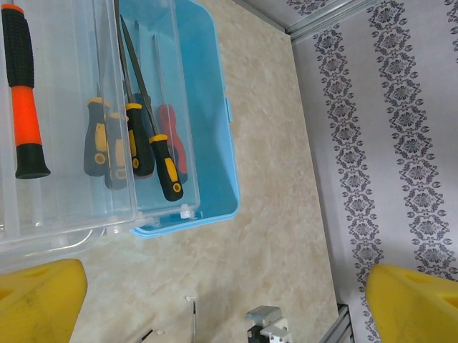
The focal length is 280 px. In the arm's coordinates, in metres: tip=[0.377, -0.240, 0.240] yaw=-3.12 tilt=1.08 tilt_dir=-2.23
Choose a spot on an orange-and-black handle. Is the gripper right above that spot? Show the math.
Orange-and-black handle: at (21, 107)
Going straight down, the gripper lands at: (23, 264)
Gap right in the picture ≈ -0.048 m
Gap up in the picture ≈ 0.080 m
Picture right, in the arm's axes = (cos(yaw), sin(yaw)) = (cos(-3.12), sin(-3.12)) = (-1.000, -0.022)
Picture up, in the arm's axes = (-sin(yaw), cos(yaw)) = (0.022, -1.000)
Move = gap right · picture right + gap up · picture up = -0.048 · (-1.000, -0.022) + 0.080 · (0.022, -1.000) = (0.050, -0.079) m
Target = tip + move = (0.377, -0.240) + (0.050, -0.079) = (0.427, -0.319) m
Length of the move = √(0.050² + (-0.079)²) = 0.093 m
Lined up (within 0.02 m)? 0.093 ≥ 0.02, so no
